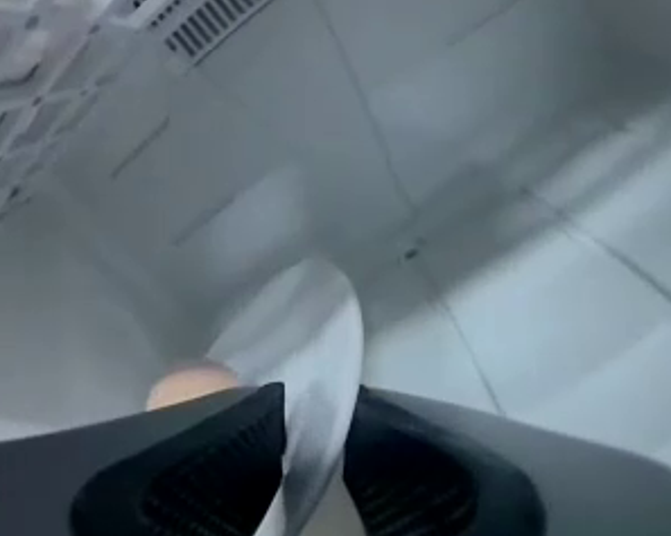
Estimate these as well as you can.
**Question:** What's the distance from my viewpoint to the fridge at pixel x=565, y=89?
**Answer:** I'd say 16.6 centimetres.

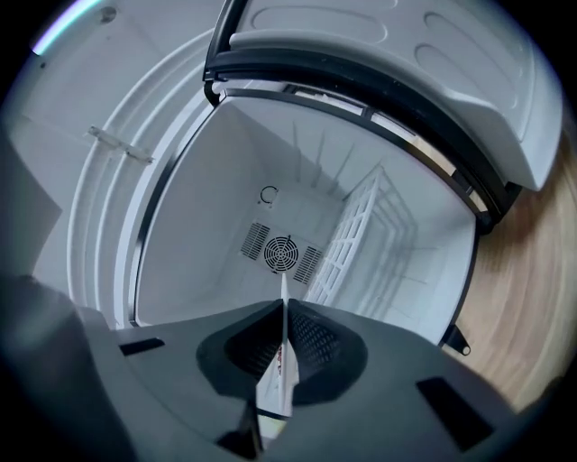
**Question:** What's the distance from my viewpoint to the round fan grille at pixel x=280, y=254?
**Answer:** I'd say 32.1 centimetres.

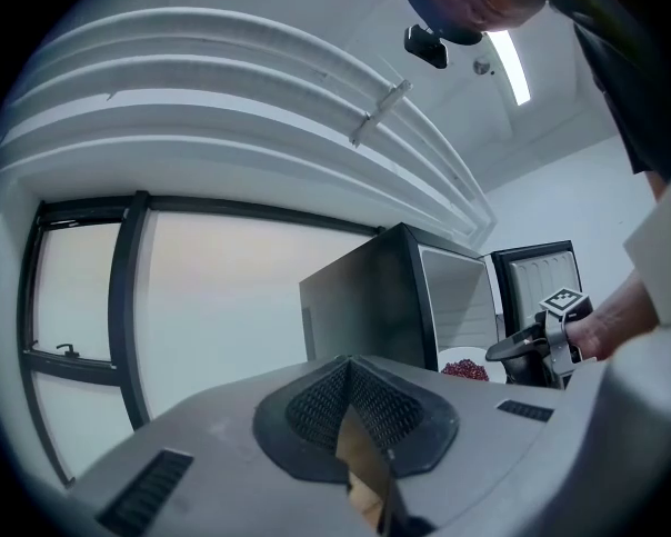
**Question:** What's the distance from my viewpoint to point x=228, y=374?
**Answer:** I'd say 64.7 centimetres.

